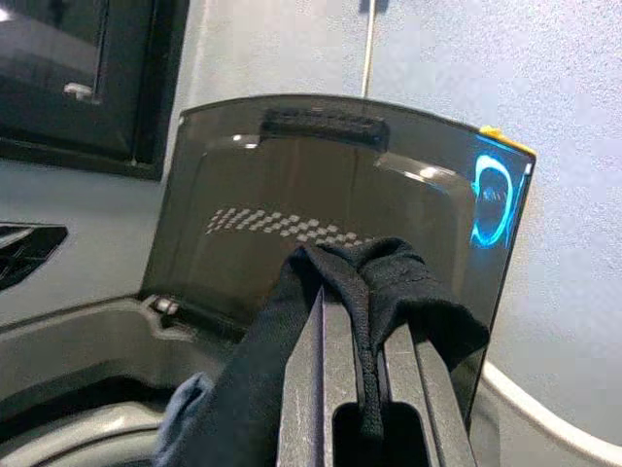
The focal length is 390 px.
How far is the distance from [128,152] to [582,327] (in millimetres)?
827

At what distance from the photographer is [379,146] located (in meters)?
0.396

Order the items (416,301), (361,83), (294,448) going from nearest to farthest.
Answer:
(294,448) < (416,301) < (361,83)

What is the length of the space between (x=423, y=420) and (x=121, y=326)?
49.2 cm

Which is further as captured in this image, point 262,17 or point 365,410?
point 262,17

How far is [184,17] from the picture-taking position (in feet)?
2.717

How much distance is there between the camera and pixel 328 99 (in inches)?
16.93

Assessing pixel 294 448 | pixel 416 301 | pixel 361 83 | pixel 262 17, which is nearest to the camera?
pixel 294 448

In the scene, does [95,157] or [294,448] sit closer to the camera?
[294,448]

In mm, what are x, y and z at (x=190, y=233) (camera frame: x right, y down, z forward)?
(-158, 7, 514)

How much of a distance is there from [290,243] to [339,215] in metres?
0.068

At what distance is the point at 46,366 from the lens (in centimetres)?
41.4

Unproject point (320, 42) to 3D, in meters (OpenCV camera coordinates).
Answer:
(0.016, -0.331, 0.699)

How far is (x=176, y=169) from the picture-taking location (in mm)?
541

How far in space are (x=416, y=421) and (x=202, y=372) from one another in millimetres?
433

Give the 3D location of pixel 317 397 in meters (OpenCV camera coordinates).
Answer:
(0.001, 0.028, 0.066)

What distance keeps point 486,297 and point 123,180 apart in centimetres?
63.8

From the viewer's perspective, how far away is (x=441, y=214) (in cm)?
36.0

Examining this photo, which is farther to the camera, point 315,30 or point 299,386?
point 315,30

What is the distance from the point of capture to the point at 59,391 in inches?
16.83

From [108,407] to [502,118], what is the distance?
622 mm

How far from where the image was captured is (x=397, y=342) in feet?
0.248

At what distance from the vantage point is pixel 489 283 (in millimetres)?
331
